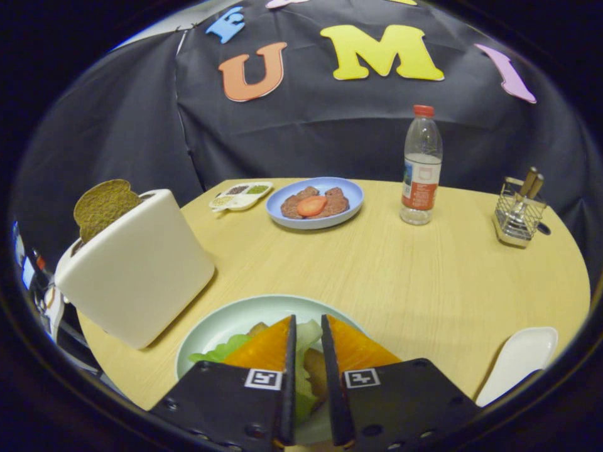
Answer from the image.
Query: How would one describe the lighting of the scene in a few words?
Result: Bright, even indoor lighting
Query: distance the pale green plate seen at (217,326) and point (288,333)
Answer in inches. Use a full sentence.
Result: Taking depth into account, the pale green plate seen at (217,326) and point (288,333) are 5.2 in apart.
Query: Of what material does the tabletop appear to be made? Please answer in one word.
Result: Wood
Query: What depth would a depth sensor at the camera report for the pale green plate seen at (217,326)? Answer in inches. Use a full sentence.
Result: From the lens, the pale green plate seen at (217,326) is about 7.5 in away.
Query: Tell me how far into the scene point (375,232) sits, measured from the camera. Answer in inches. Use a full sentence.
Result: The z-distance from the camera to point (375,232) is 13.3 in.
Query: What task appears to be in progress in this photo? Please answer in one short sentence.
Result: The gripper appears to be handling food at a plate on the table.
